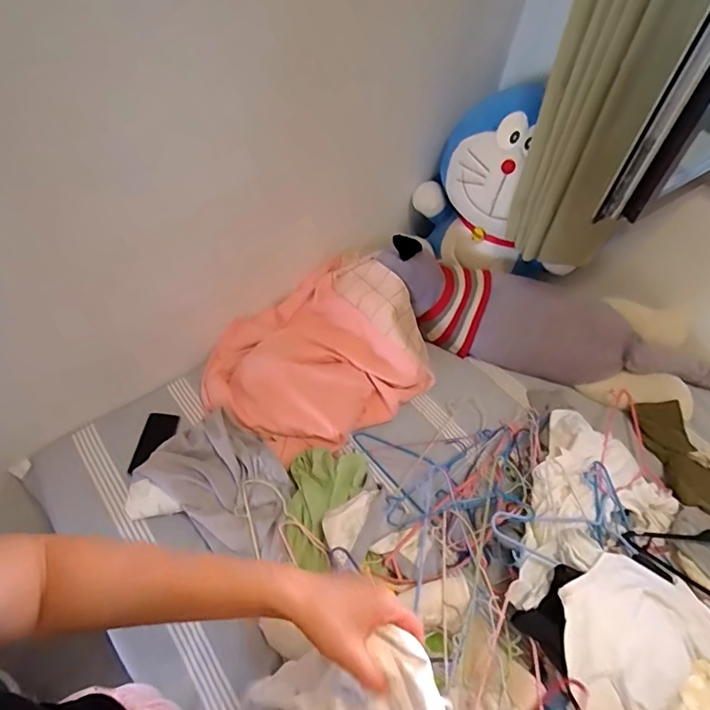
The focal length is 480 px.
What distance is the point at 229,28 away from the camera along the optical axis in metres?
0.388

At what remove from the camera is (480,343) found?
52.29 inches

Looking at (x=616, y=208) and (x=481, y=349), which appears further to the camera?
(x=481, y=349)

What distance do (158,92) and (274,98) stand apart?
15.6 cm

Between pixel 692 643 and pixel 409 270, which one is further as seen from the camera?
pixel 409 270

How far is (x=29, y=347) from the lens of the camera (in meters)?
0.812

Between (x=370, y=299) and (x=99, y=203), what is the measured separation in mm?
719

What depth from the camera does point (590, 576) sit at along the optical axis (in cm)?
83.4

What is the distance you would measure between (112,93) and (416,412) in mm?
993

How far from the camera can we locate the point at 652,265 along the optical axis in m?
1.208

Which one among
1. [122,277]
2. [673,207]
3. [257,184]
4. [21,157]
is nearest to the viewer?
[21,157]

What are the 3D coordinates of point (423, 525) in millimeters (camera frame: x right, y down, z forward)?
(128, 325, 930)

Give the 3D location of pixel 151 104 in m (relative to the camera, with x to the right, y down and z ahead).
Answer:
(-0.194, -0.237, 0.450)

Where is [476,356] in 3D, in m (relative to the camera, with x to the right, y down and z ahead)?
(0.323, 0.005, 1.327)

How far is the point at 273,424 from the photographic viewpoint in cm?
106.6

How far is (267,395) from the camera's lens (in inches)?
43.03

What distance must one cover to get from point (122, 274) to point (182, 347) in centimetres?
32.9

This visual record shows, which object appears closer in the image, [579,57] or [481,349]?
[579,57]

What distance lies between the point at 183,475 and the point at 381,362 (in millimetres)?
531

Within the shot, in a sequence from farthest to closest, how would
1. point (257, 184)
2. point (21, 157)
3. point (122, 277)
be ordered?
point (122, 277) > point (257, 184) > point (21, 157)

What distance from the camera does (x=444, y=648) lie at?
81.9 centimetres

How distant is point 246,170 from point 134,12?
38.4 centimetres

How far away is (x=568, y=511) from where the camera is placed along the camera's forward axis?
3.144 feet
